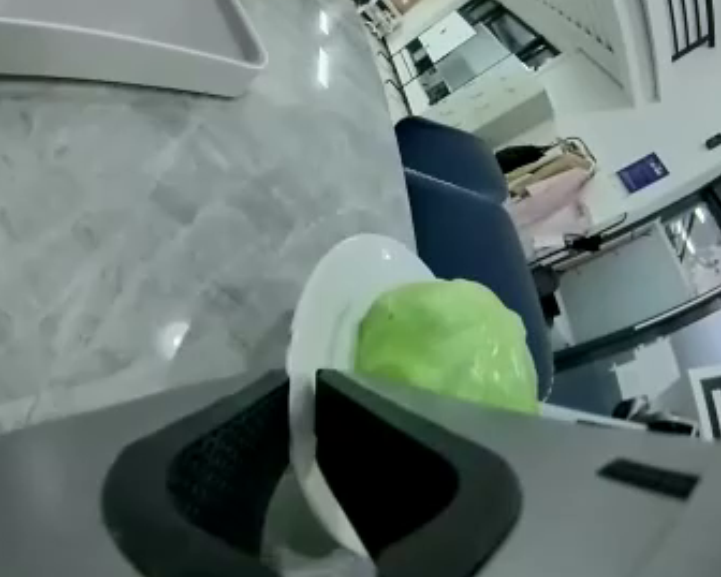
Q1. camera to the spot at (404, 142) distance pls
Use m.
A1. Depth: 0.813 metres.

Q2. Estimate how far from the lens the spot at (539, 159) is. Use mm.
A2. Maybe 2855 millimetres.

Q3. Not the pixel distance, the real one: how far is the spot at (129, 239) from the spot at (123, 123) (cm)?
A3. Best guess: 6.3 centimetres.

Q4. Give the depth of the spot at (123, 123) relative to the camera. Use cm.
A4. Roughly 11.7 centimetres from the viewpoint.

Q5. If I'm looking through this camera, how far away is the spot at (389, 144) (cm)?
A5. 40.9 centimetres from the camera.

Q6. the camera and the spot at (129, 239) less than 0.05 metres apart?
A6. Nope.

